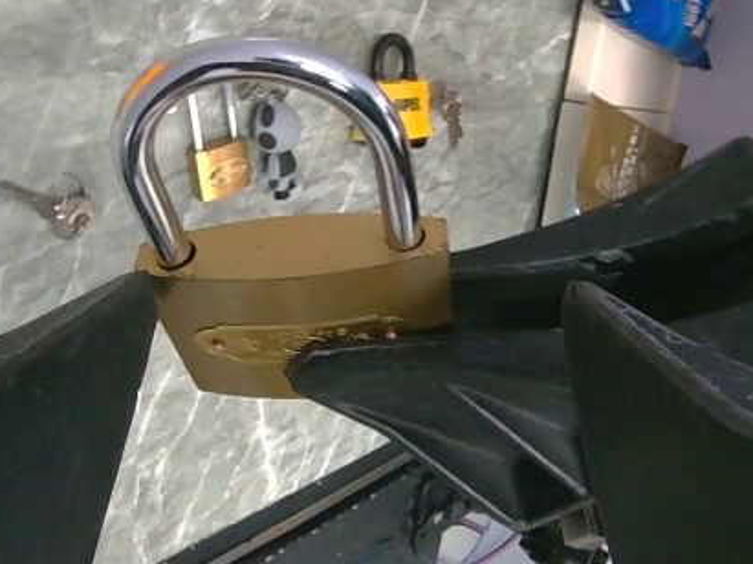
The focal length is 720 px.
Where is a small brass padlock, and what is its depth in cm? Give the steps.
Location: (218, 163)
Edges: (191, 147), (244, 138)
Span in the image = √((244 − 191)² + (147 − 138)²) = 54 px
Actual span ≈ 2.6 cm
Distance = focal length × actual span ÷ span in the image = 720 × 2.6 ÷ 54 = 34.7 cm
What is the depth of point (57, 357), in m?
0.10
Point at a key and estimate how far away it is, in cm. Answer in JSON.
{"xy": [65, 209], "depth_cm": 30.5}
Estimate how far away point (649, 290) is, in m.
0.18
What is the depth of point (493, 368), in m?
0.16
